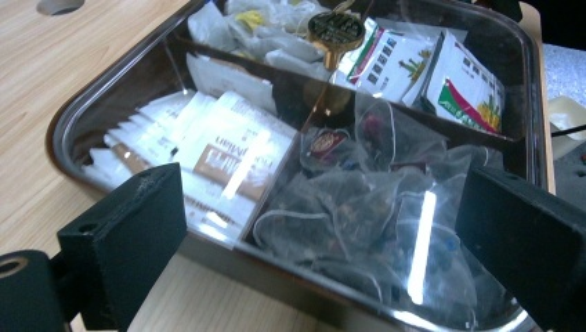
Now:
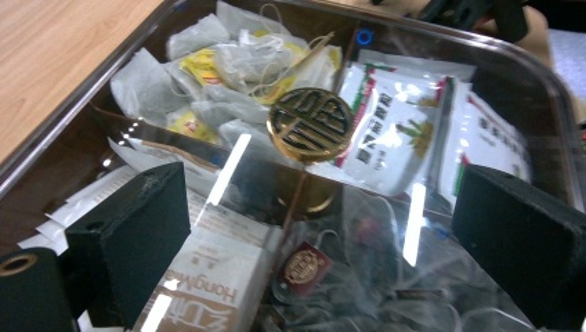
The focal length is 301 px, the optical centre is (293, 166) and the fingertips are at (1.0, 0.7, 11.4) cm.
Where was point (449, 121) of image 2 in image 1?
[439, 56]
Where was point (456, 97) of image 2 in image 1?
[446, 42]
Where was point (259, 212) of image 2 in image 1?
[289, 119]
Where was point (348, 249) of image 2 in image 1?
[357, 132]
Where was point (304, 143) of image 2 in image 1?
[332, 39]
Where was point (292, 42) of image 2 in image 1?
[321, 9]
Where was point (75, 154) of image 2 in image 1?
[152, 77]
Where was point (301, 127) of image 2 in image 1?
[330, 30]
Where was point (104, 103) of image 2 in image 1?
[182, 33]
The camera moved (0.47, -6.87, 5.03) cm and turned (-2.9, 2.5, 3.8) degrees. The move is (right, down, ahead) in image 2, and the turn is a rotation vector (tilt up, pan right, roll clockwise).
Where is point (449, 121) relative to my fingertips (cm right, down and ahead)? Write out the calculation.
Same point in image 1: (439, 56)
Lens distortion: small
With the camera's turn undone = (439, 56) rotated by (2.9, -2.5, -3.8) degrees = (418, 32)
Parallax in y = 32 - 121 = -89 px
Pixels from centre = 32 - 166 = -134 px
Depth = (focal length × move down - pixels from centre × move ahead) / parallax = (301 × (-6.87) - (-134) × 5.03) / (-89) = (-2067.87 - (-674.02)) / (-89) = -1393.85 / (-89) = 15.7 cm
Right of the camera = (x - centre x) × depth / focal length = (449 - 293) × 15.7 / 301 = 8.1 cm
Down from the camera = (y - centre y) × depth / focal length = (121 - 166) × 15.7 / 301 = -2.3 cm
Offset = (right, down, depth) - fingertips = (8.1, -2.3, 15.7) - (1.0, 0.7, 11.4) = (7.1, -3.0, 4.3) cm
Between the fingers? no
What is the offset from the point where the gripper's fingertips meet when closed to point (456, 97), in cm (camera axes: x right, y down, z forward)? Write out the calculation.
Same point in image 1: (446, 42)
Lens distortion: small
With the camera's turn undone = (446, 42) rotated by (2.9, -2.5, -3.8) degrees = (424, 17)
Parallax in y = 17 - 97 = -80 px
Pixels from centre = 17 - 166 = -149 px
Depth = (focal length × move down - pixels from centre × move ahead) / parallax = (301 × (-6.87) - (-149) × 5.03) / (-80) = (-2067.87 - (-749.47)) / (-80) = -1318.4 / (-80) = 16.5 cm
Right of the camera = (x - centre x) × depth / focal length = (456 - 293) × 16.5 / 301 = 8.9 cm
Down from the camera = (y - centre y) × depth / focal length = (97 - 166) × 16.5 / 301 = -3.8 cm
Offset = (right, down, depth) - fingertips = (8.9, -3.8, 16.5) - (1.0, 0.7, 11.4) = (7.9, -4.5, 5.1) cm
Between the fingers? no
